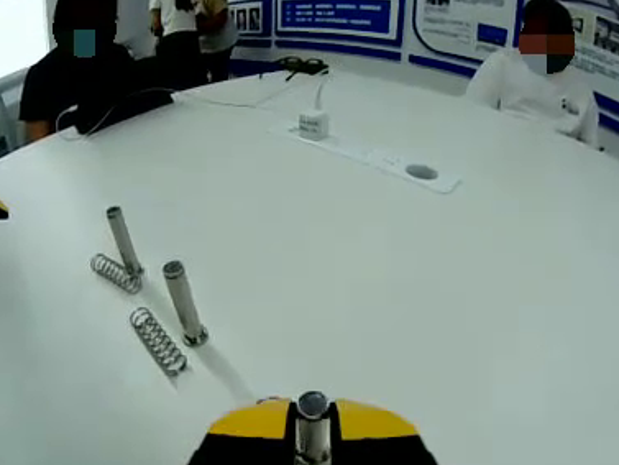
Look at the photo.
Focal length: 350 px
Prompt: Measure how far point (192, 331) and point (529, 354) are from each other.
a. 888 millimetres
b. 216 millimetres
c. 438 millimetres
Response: b.

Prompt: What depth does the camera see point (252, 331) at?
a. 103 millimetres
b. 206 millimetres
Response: b.

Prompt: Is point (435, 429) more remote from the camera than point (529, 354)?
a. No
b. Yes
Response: a.

